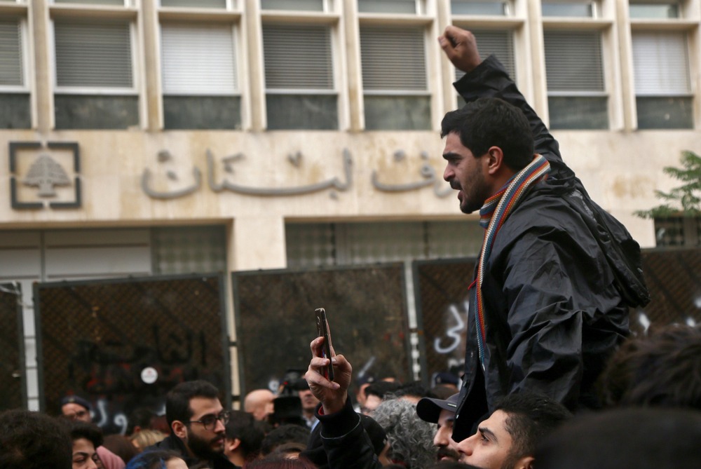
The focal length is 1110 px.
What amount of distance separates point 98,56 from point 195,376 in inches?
351

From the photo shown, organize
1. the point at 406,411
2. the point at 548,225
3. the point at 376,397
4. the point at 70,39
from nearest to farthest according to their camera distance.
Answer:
the point at 548,225
the point at 406,411
the point at 376,397
the point at 70,39

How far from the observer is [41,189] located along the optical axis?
1733 cm

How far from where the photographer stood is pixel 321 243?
1947 cm

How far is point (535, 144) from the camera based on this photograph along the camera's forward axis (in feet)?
15.1

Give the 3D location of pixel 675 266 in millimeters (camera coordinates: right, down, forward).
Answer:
(3542, 352, 12094)

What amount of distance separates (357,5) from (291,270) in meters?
9.32

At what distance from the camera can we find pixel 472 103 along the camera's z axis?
4.06 meters

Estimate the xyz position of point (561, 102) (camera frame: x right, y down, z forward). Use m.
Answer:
(3.88, -2.42, 20.34)

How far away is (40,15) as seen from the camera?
17.7 m

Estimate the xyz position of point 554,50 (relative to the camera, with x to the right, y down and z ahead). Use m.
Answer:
(3.79, -3.41, 20.59)

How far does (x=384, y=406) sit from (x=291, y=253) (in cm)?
1386

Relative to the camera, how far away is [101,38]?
18438mm

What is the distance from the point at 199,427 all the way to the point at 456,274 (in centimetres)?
529

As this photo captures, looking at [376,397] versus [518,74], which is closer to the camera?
[376,397]

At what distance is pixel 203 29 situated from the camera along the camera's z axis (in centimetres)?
1892

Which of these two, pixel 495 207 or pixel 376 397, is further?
pixel 376 397

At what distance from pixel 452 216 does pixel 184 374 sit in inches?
370

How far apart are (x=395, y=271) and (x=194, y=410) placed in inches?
199

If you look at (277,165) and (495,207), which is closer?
(495,207)

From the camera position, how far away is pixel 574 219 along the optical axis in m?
3.85

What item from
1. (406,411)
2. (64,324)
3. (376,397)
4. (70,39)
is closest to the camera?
(406,411)

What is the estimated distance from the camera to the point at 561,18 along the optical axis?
20.2 metres
